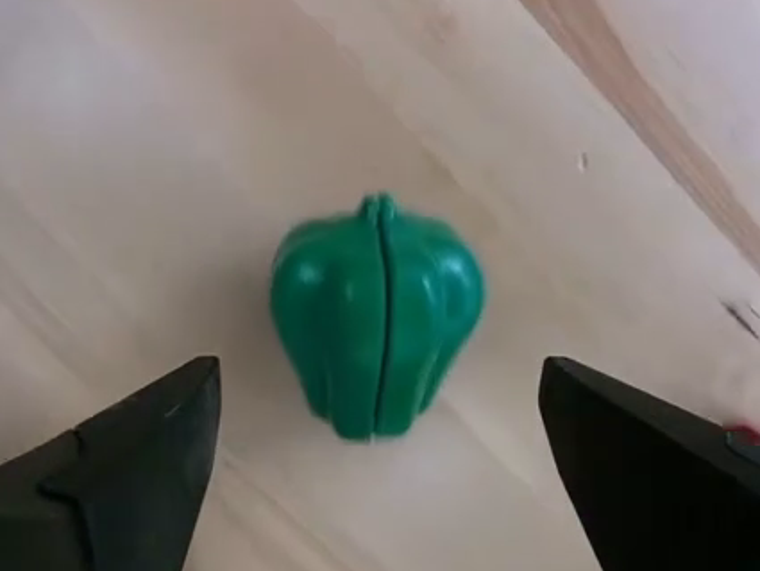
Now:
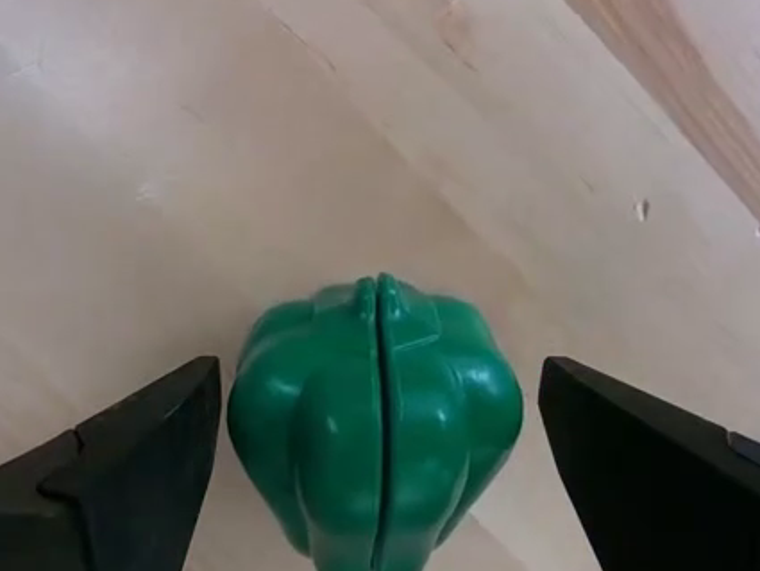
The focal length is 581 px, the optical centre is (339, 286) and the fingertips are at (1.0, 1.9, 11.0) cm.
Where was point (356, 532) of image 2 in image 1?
[364, 380]
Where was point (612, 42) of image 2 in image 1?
[558, 37]
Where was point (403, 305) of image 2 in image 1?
[398, 210]
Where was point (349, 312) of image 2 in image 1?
[357, 218]
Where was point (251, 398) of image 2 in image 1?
[286, 279]
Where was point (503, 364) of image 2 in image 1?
[471, 259]
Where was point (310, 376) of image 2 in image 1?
[331, 260]
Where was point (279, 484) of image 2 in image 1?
[306, 345]
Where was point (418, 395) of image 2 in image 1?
[411, 268]
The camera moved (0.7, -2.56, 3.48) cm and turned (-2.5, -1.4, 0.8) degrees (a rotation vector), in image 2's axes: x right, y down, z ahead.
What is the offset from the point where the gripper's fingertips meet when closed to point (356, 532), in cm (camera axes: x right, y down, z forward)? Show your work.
In image 1: (364, 380)
Lens distortion: small
Without the rotation = (364, 380) rotated by (2.5, 1.4, -0.8) degrees = (379, 354)
Parallax in y = 354 − 532 = -178 px
Pixels from centre = 354 − 286 = 68 px
Depth = (focal length × move down − pixels from centre × move ahead) ÷ parallax = (581 × (-2.56) − 68 × 3.48) ÷ (-178) = (-1487.36 − 236.64) ÷ (-178) = -1724 ÷ (-178) = 9.7 cm
Right of the camera = (x − centre x) × depth ÷ focal length = (356 − 339) × 9.7 ÷ 581 = 0.3 cm
Down from the camera = (y − centre y) × depth ÷ focal length = (532 − 286) × 9.7 ÷ 581 = 4.1 cm
Offset = (right, down, depth) − fingertips = (0.3, 4.1, 9.7) − (1.0, 1.9, 11.0) = (-0.7, 2.2, -1.3) cm
If I closed now, would that point be between the fingertips? maybe
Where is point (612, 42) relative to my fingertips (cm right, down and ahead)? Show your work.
In image 1: (558, 37)
Lens distortion: small
Without the rotation = (558, 37) rotated by (2.5, 1.4, -0.8) degrees = (575, 1)
Parallax in y = 1 − 42 = -41 px
Pixels from centre = 1 − 286 = -285 px
Depth = (focal length × move down − pixels from centre × move ahead) ÷ parallax = (581 × (-2.56) − (-285) × 3.48) ÷ (-41) = (-1487.36 − (-991.8)) ÷ (-41) = -495.56 ÷ (-41) = 12.1 cm
Right of the camera = (x − centre x) × depth ÷ focal length = (612 − 339) × 12.1 ÷ 581 = 5.7 cm
Down from the camera = (y − centre y) × depth ÷ focal length = (42 − 286) × 12.1 ÷ 581 = -5.1 cm
Offset = (right, down, depth) − fingertips = (5.7, -5.1, 12.1) − (1.0, 1.9, 11.0) = (4.7, -7.0, 1.1) cm
If I closed now, would that point be between the fingertips? no
